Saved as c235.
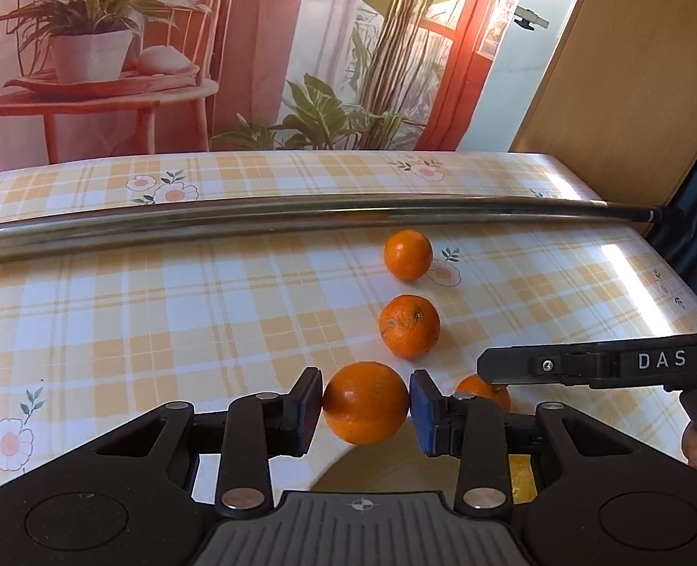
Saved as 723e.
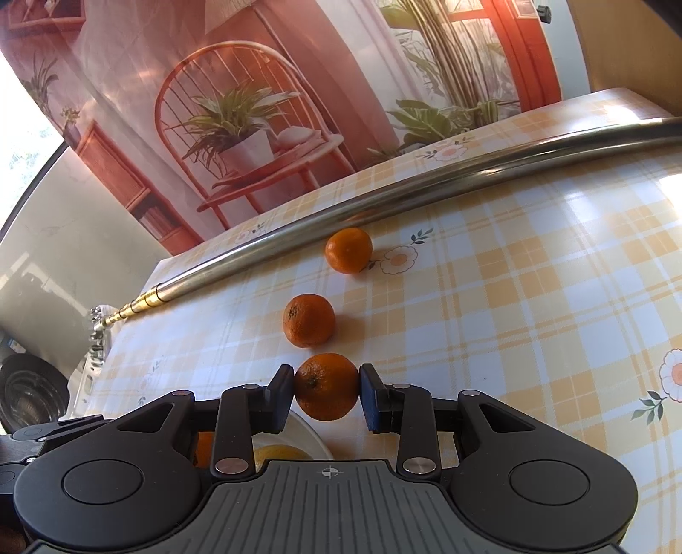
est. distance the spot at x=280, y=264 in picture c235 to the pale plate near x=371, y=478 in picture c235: 163 mm
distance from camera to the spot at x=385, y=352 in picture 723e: 200 mm
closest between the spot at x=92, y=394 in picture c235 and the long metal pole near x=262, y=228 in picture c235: The spot at x=92, y=394 in picture c235
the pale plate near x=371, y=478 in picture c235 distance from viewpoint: 181 mm
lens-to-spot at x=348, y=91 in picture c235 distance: 671 mm
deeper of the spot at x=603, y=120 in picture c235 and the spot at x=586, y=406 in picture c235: The spot at x=603, y=120 in picture c235
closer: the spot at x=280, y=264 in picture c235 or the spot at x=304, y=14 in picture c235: The spot at x=280, y=264 in picture c235
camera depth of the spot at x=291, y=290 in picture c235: 275 mm
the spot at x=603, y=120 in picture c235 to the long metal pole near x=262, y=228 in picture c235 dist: 612 mm
